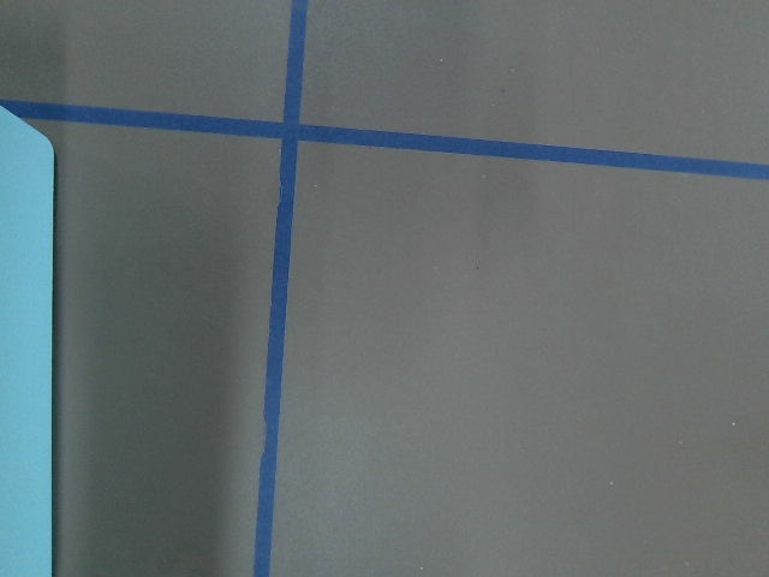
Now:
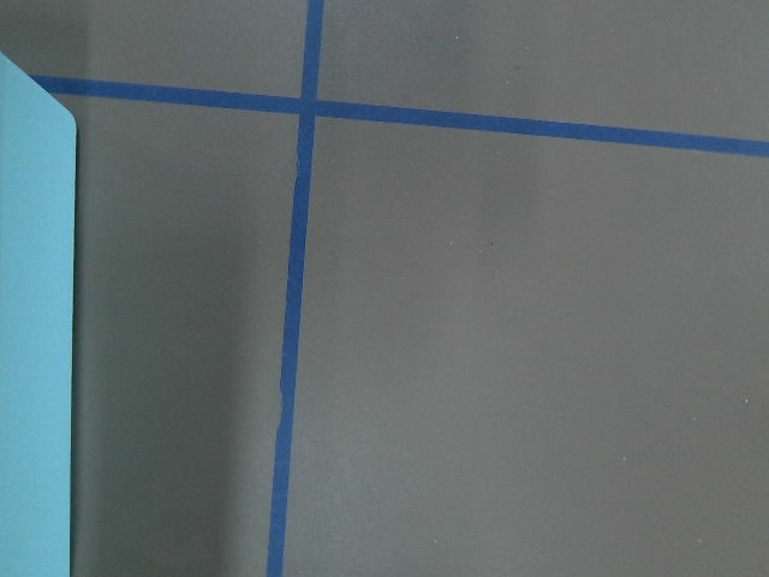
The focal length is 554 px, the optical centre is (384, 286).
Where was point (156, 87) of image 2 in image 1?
[136, 111]
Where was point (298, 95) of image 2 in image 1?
[280, 119]
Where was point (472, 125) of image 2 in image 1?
[457, 149]
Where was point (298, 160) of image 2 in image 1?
[281, 185]
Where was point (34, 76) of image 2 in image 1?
[10, 101]
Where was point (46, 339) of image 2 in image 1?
[24, 372]
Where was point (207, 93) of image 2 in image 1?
[187, 117]
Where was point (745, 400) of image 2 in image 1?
[732, 424]
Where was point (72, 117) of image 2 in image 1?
[49, 143]
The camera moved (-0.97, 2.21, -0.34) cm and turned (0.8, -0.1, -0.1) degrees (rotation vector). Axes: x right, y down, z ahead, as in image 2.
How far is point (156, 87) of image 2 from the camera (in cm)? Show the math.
Match in image 1: (136, 111)
Lens distortion: small
With the camera's turn undone = (136, 111) rotated by (-0.8, 0.1, 0.1) degrees = (139, 119)
Parallax in y = 119 - 87 = 32 px
Pixels from centre = 119 - 286 = -167 px
Depth = (focal length · move down - pixels from centre · move ahead) / parallax = (554 · 2.21 - (-167) · (-0.34)) / 32 = (1224.34 - 56.78) / 32 = 1167.56 / 32 = 36.5 cm
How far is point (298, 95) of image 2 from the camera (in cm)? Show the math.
Match in image 1: (280, 119)
Lens distortion: small
With the camera's turn undone = (280, 119) rotated by (-0.8, 0.1, 0.1) degrees = (282, 127)
Parallax in y = 127 - 95 = 32 px
Pixels from centre = 127 - 286 = -159 px
Depth = (focal length · move down - pixels from centre · move ahead) / parallax = (554 · 2.21 - (-159) · (-0.34)) / 32 = (1224.34 - 54.06) / 32 = 1170.28 / 32 = 36.6 cm
